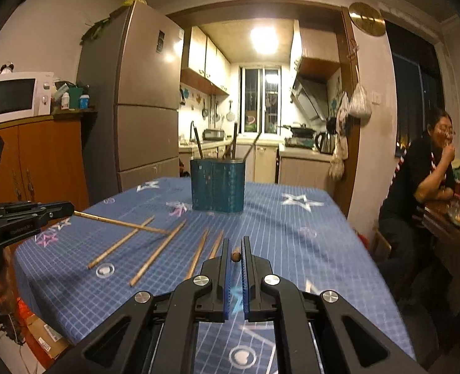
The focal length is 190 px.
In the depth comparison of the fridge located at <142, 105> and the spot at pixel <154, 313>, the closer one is the spot at pixel <154, 313>.
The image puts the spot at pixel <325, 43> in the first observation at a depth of one hundred nineteen centimetres.
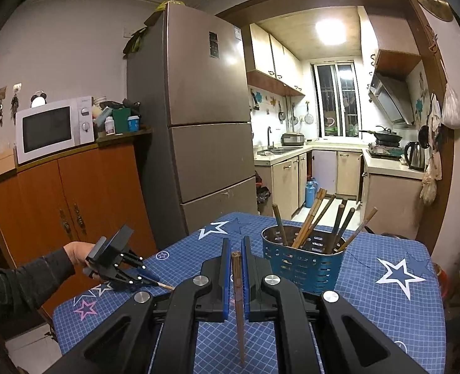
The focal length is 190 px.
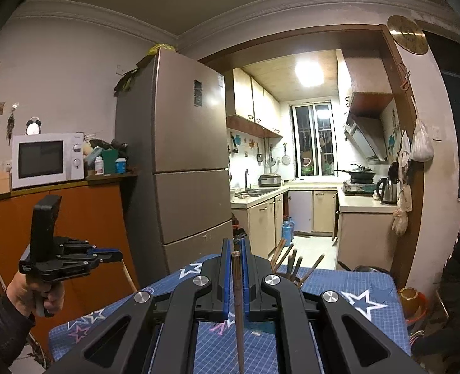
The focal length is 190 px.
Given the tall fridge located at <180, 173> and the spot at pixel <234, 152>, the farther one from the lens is the spot at pixel <234, 152>.
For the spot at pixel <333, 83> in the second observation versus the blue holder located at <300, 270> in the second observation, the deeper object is the spot at pixel <333, 83> in the second observation.
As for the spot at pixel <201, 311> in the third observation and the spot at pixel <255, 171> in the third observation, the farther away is the spot at pixel <255, 171> in the third observation.
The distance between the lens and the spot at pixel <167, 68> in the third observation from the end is one hundred six centimetres.
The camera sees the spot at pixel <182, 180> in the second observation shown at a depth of eighty-four centimetres.
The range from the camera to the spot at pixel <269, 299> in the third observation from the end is six centimetres.
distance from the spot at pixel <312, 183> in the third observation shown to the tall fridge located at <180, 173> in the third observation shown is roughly two hundred fifty-four centimetres
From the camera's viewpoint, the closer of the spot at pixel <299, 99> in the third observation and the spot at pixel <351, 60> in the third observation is the spot at pixel <351, 60> in the third observation.
